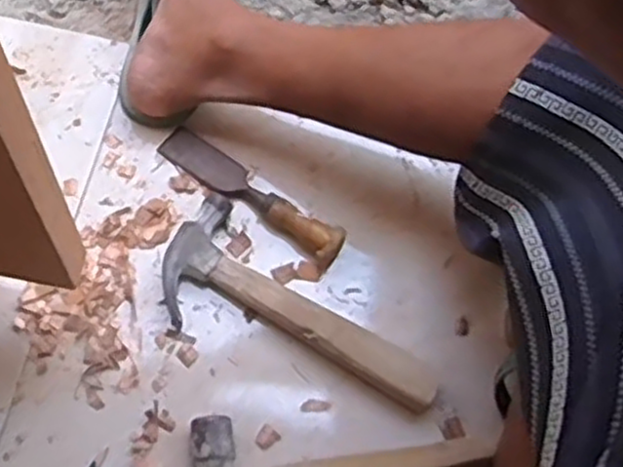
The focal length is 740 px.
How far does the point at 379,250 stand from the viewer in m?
0.732

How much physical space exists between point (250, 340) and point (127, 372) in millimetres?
110

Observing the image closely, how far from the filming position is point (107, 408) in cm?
62.8

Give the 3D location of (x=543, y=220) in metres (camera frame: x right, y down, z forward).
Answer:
(0.167, -0.013, 0.595)

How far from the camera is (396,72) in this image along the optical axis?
24.32 inches

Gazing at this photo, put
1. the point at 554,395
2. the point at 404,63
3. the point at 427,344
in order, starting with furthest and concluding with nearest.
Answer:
the point at 427,344 → the point at 404,63 → the point at 554,395

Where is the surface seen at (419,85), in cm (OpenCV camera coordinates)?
(8.5, -12.1, 61.3)

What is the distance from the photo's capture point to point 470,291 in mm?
729

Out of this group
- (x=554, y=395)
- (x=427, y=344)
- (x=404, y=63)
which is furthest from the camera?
(x=427, y=344)

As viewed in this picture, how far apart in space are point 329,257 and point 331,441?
5.99 inches

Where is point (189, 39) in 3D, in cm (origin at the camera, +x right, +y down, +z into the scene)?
(-11.3, -17.9, 66.4)

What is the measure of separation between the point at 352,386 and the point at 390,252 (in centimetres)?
13.2

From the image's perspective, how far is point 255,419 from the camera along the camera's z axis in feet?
2.138

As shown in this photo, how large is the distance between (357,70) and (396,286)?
20.7 cm

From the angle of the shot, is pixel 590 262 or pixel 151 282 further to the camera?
pixel 151 282

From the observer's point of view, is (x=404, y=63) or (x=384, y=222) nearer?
(x=404, y=63)

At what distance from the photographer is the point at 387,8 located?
78.5 centimetres

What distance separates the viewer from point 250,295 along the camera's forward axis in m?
0.661

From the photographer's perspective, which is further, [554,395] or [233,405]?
[233,405]

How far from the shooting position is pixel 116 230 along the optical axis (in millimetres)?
679

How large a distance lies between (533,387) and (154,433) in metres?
0.293

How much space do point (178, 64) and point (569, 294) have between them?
1.209 ft

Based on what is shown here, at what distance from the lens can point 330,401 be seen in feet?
2.184
